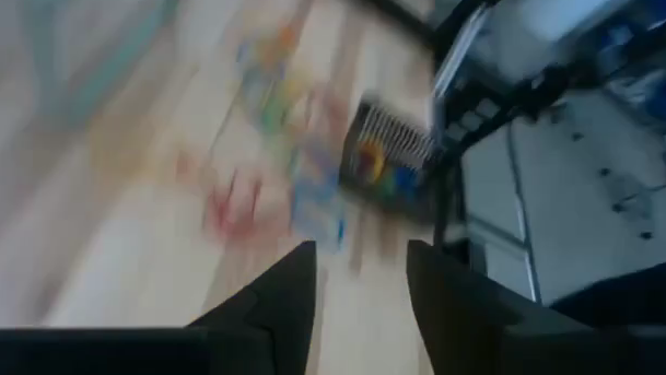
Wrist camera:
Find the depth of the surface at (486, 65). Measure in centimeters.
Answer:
72.4 cm
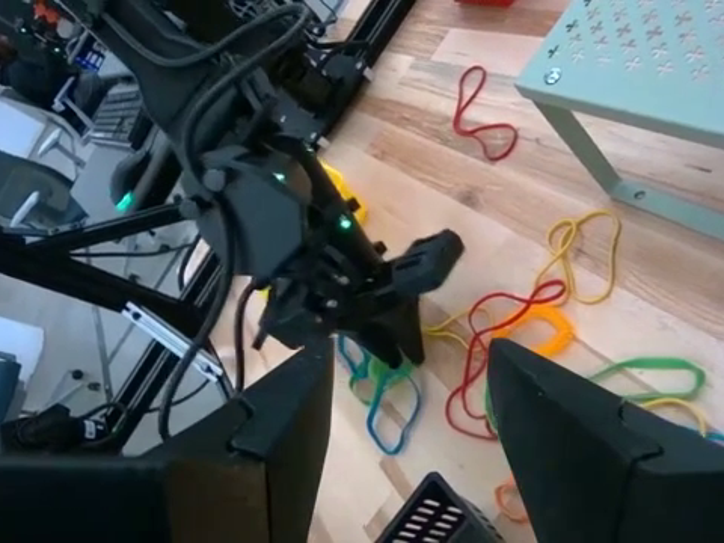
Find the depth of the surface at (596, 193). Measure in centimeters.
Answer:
36.5 cm
